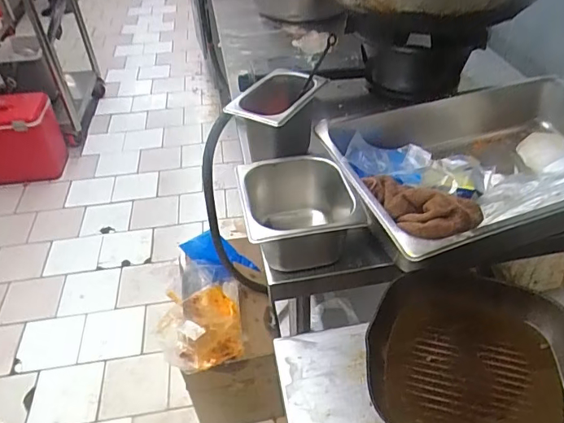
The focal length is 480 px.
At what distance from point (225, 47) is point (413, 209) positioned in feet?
3.410

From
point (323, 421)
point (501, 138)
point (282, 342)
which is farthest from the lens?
point (501, 138)

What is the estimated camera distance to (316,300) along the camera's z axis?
1510 mm

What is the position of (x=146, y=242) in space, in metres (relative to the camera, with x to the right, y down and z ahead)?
(-0.572, 0.132, 2.044)

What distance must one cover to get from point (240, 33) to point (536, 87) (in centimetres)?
72.7

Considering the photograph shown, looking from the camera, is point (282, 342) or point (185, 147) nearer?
point (282, 342)

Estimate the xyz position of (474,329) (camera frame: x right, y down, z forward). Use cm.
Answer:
(24.4, 14.8, 59.5)

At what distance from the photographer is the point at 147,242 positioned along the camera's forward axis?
2.046 metres

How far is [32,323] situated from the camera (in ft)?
5.824

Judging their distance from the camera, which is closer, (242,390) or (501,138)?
(501,138)

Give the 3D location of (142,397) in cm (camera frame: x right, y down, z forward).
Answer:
(-44.4, 59.5, 155.2)

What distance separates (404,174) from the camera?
28.72 inches

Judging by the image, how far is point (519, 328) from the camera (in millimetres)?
591

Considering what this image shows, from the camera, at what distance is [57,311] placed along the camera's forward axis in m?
1.814

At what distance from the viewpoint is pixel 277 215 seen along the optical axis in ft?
2.517

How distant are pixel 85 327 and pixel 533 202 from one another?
158.6cm

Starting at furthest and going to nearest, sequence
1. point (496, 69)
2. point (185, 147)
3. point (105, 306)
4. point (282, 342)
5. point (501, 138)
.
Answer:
point (185, 147), point (105, 306), point (496, 69), point (501, 138), point (282, 342)

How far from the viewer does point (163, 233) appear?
2082 mm

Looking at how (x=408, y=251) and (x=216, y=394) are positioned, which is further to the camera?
(x=216, y=394)

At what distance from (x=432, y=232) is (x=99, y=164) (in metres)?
2.429

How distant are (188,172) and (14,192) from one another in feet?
2.611

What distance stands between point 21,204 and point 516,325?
2.261 meters

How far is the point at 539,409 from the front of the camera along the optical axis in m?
0.515
